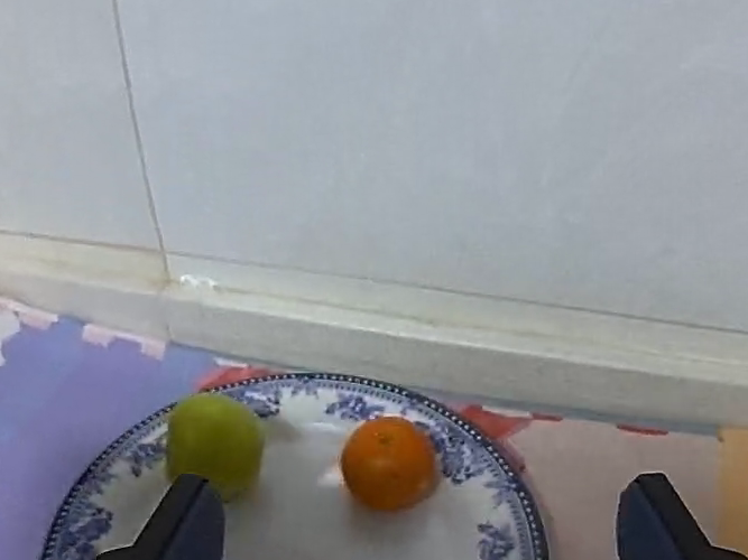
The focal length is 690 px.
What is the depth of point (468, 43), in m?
0.26
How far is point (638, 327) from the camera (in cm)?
32.0
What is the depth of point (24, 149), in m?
0.35
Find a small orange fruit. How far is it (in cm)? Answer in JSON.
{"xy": [388, 456], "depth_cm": 28.9}
